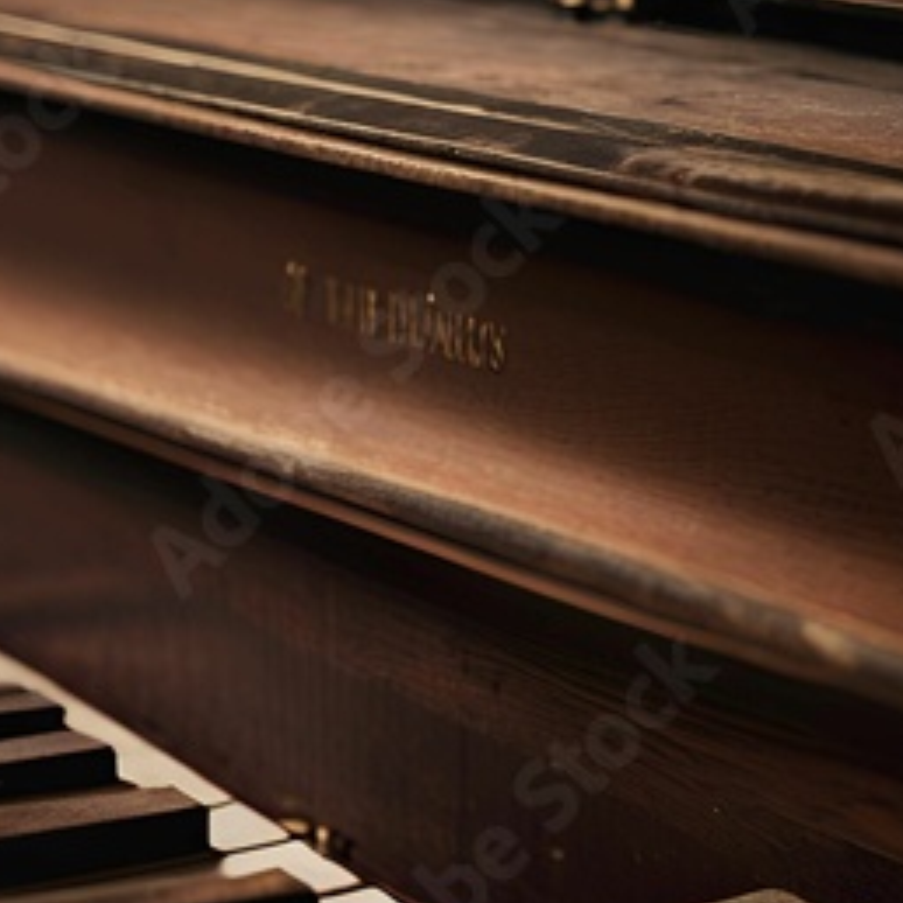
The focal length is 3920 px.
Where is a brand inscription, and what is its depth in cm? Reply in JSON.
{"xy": [393, 320], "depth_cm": 109.3}
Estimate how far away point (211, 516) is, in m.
1.178
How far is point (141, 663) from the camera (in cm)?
123.5
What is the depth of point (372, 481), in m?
1.066
